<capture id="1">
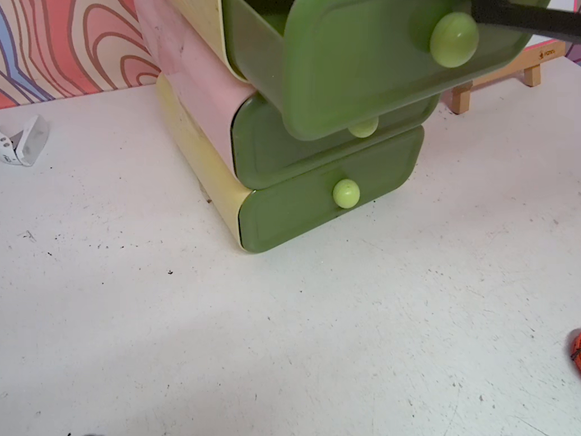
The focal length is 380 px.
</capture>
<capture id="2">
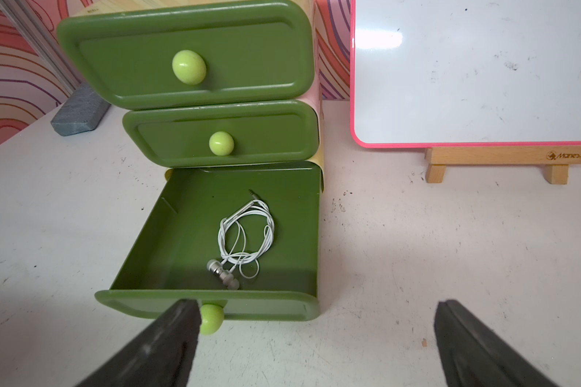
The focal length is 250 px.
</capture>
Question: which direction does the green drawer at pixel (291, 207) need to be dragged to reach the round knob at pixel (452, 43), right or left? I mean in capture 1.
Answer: right

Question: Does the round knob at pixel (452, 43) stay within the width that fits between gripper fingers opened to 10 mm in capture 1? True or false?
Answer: false

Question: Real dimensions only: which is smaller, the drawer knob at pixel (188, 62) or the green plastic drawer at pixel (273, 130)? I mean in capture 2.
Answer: drawer knob

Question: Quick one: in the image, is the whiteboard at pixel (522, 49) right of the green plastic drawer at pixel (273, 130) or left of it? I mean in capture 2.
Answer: right

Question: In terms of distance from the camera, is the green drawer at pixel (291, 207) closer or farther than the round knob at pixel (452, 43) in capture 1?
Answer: farther

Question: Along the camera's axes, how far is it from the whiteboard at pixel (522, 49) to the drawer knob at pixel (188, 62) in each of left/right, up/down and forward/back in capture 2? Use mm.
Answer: left 340; down 48; back 80

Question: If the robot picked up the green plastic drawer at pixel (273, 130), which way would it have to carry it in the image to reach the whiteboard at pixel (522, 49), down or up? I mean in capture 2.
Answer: up

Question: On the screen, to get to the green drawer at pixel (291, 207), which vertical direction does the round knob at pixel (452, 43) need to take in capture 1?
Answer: down

